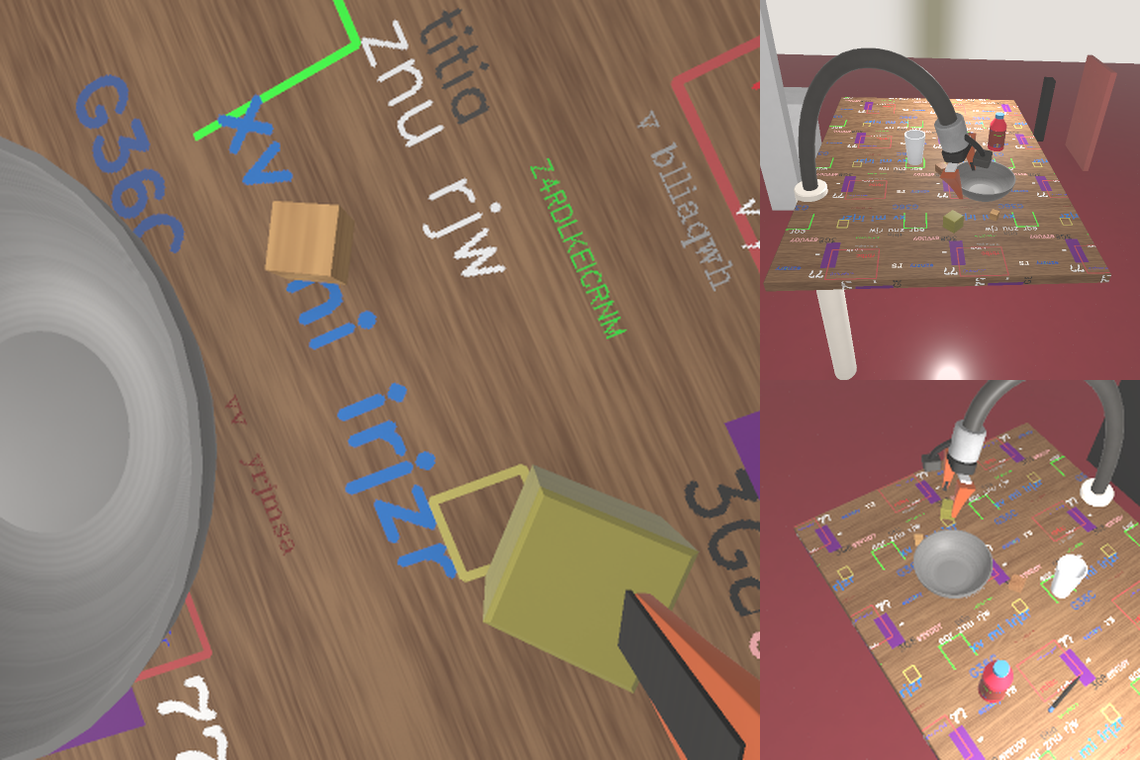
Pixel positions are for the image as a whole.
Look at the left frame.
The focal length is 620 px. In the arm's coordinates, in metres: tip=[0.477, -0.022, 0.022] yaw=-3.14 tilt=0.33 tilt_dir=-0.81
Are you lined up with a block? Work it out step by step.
Block: pixel (580, 572)
Spot straight below the gripper: (395, 483)
Offset right in the image: about 0.052 m
Offset up in the image: about -0.012 m
Image right, in the arm's axes = (cos(yaw), sin(yaw)) = (cos(-3.14), sin(-3.14)) = (-1.000, -0.002)
Image up, in the arm's axes = (-sin(yaw), cos(yaw)) = (0.002, -1.000)
Move = offset right * image right + offset up * image up = 0.052 * (-1.000, -0.002) + (-0.012) * (0.002, -1.000) = (-0.052, 0.012) m
Goal = tip + move = (0.477, -0.022) + (-0.052, 0.012) = (0.425, -0.010) m
Length of the move = sqrt((-0.052)^2 + 0.012^2) = 0.053 m
Lined up (within 0.02 m)? 0.053 >= 0.02, so no
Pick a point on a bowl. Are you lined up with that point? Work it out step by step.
Bowl: pixel (6, 434)
Spot straight below the gripper: (395, 483)
Offset right in the image: about -0.146 m
Offset up in the image: about 0.010 m
Image right, in the arm's axes = (cos(yaw), sin(yaw)) = (cos(-3.14), sin(-3.14)) = (-1.000, -0.002)
Image up, in the arm's axes = (-sin(yaw), cos(yaw)) = (0.002, -1.000)
Move = offset right * image right + offset up * image up = -0.146 * (-1.000, -0.002) + 0.010 * (0.002, -1.000) = (0.146, -0.010) m
Goal = tip + move = (0.477, -0.022) + (0.146, -0.010) = (0.623, -0.032) m
Length of the move = sqrt(0.146^2 + (-0.010)^2) = 0.146 m
Lined up (within 0.02 m)? 0.146 >= 0.02, so no
